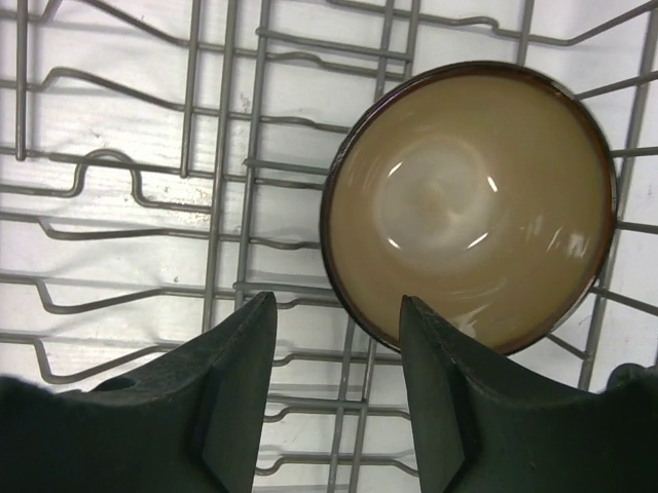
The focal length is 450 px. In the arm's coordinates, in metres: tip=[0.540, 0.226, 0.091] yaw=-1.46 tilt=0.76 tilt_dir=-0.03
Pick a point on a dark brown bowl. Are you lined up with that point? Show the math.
Dark brown bowl: pixel (468, 220)
Going straight down, the gripper lands at: (331, 291)
Gap right in the picture ~ 0.072 m
Gap up in the picture ~ 0.022 m
Picture right, in the arm's axes = (cos(yaw), sin(yaw)) = (cos(-1.46), sin(-1.46)) = (0.111, -0.994)
Picture up, in the arm's axes = (-sin(yaw), cos(yaw)) = (0.994, 0.111)
Move = gap right * picture right + gap up * picture up = 0.072 * (0.111, -0.994) + 0.022 * (0.994, 0.111) = (0.030, -0.069) m
New position = tip + move = (0.540, 0.226) + (0.030, -0.069) = (0.570, 0.157) m
Distance to move = sqrt(0.030**2 + (-0.069)**2) = 0.075 m
Lined up (within 0.02 m)? 0.075 >= 0.02, so no
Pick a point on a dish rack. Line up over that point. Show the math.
Dish rack: pixel (86, 262)
Going straight down, the gripper lands at: (331, 291)
Gap right in the picture ~ -0.109 m
Gap up in the picture ~ 0.002 m
Picture right, in the arm's axes = (cos(yaw), sin(yaw)) = (cos(-1.46), sin(-1.46)) = (0.111, -0.994)
Picture up, in the arm's axes = (-sin(yaw), cos(yaw)) = (0.994, 0.111)
Move = gap right * picture right + gap up * picture up = -0.109 * (0.111, -0.994) + 0.002 * (0.994, 0.111) = (-0.010, 0.109) m
New position = tip + move = (0.540, 0.226) + (-0.010, 0.109) = (0.530, 0.335) m
Distance to move = sqrt((-0.010)**2 + 0.109**2) = 0.109 m
Lined up to begin with (within 0.02 m)? 0.109 >= 0.02, so no
